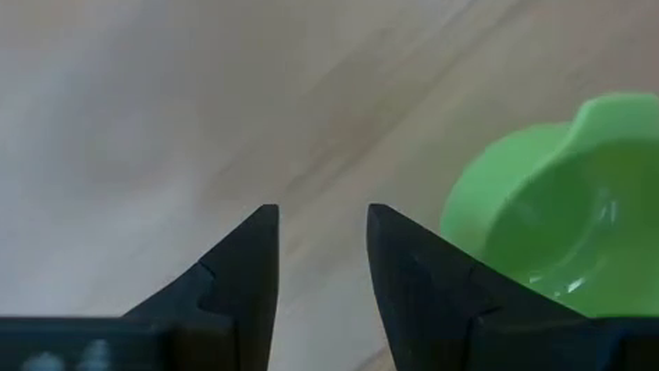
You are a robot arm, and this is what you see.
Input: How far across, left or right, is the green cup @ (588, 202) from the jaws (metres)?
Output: right by 0.069 metres
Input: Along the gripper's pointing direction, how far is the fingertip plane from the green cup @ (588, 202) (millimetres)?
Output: about 10 millimetres
